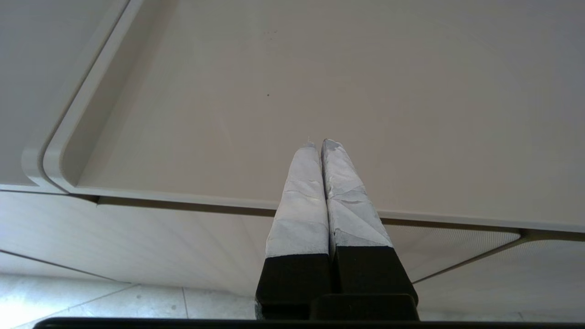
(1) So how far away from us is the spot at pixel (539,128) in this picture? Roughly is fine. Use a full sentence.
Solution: The estimated depth of the spot at pixel (539,128) from the camera is 11 inches.
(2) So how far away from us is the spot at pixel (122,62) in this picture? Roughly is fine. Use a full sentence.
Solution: The estimated depth of the spot at pixel (122,62) from the camera is 12 inches.
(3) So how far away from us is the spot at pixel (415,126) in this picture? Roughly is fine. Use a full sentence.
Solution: The estimated depth of the spot at pixel (415,126) from the camera is 11 inches.
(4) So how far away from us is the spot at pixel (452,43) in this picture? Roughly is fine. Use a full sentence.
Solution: The estimated depth of the spot at pixel (452,43) from the camera is 13 inches.
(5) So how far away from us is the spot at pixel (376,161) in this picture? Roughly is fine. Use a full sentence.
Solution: The estimated depth of the spot at pixel (376,161) from the camera is 11 inches.
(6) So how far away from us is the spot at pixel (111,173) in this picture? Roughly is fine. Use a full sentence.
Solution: The estimated depth of the spot at pixel (111,173) from the camera is 10 inches.
